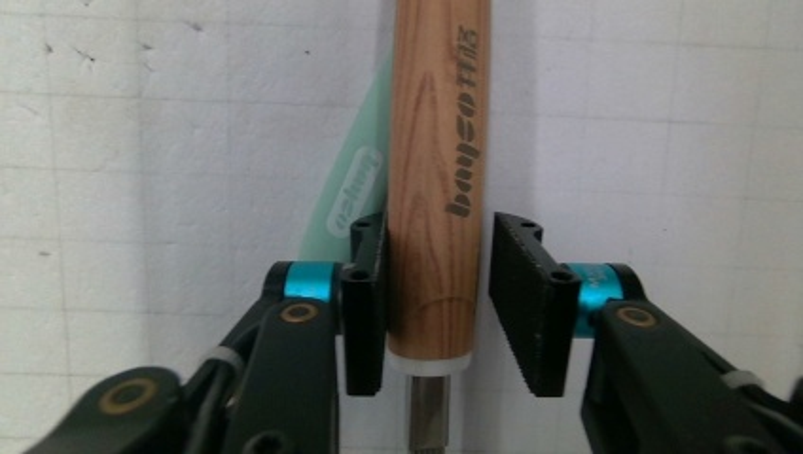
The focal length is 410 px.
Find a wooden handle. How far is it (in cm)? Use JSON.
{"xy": [438, 118], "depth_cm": 7.4}
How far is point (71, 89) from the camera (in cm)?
10.8
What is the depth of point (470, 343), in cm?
8.2
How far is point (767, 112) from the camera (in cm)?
11.1
